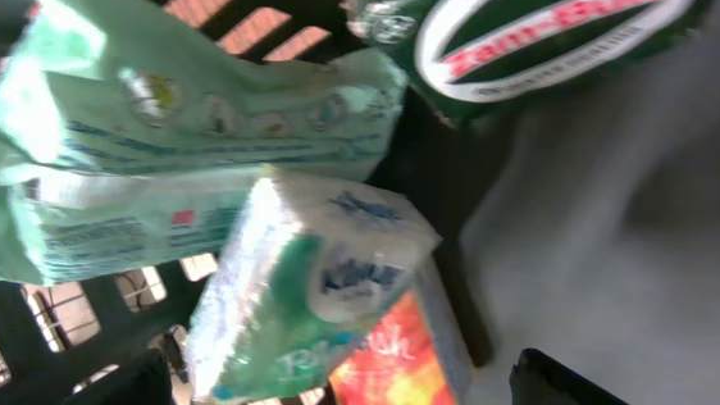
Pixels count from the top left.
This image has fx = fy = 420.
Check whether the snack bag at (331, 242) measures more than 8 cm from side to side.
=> nope
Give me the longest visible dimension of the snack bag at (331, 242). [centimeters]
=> around 6.8 cm
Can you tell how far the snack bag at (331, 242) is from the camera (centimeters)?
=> around 9.8 cm
